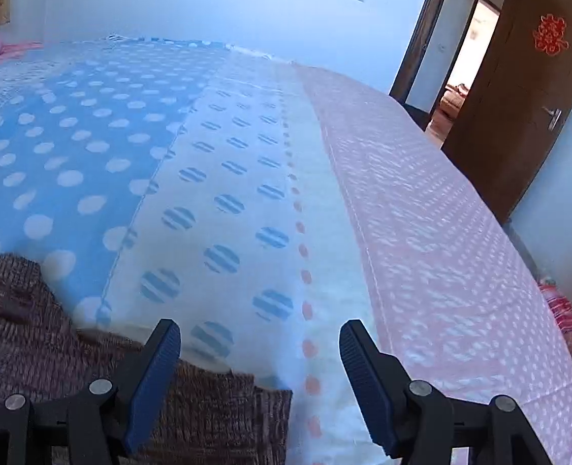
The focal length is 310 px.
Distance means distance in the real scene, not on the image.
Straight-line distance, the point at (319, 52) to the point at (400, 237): 1781 mm.
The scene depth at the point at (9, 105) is 361 mm.
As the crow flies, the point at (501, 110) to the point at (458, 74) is 2094 mm.
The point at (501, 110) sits 1754 mm from the camera.
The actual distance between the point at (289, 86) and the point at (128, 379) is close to 749 mm.
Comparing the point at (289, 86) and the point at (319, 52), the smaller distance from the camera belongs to the point at (289, 86).
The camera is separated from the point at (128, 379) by 70 mm.
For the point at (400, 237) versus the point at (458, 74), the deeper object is the point at (458, 74).
